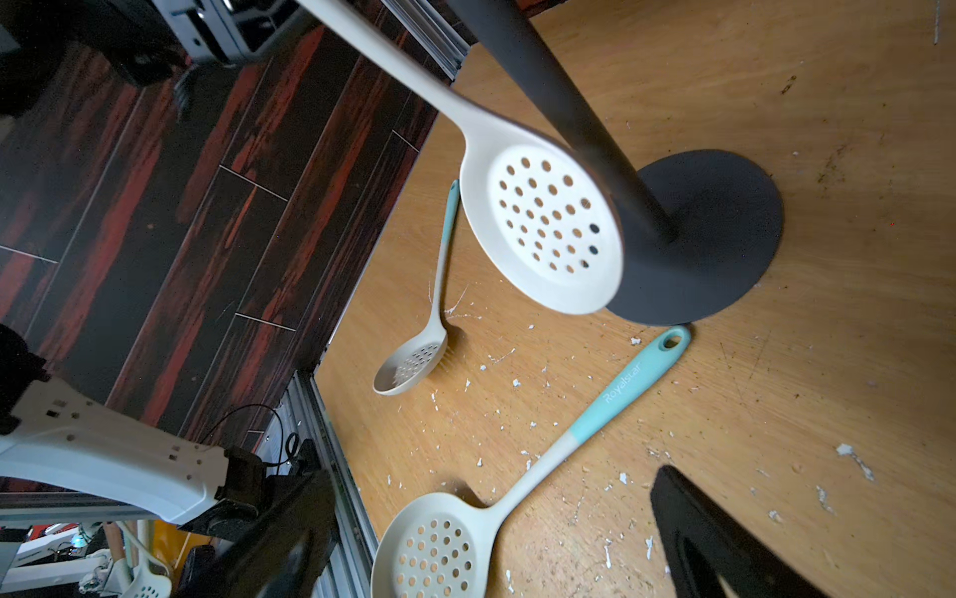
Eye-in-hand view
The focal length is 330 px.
How far ahead of the fingertips is the handle at (436, 308), measured along the gripper's pointing direction (centimetres)?
around 32.4 cm
Compared with the jaws, is the handle at (436, 308) on the left or the right?
left
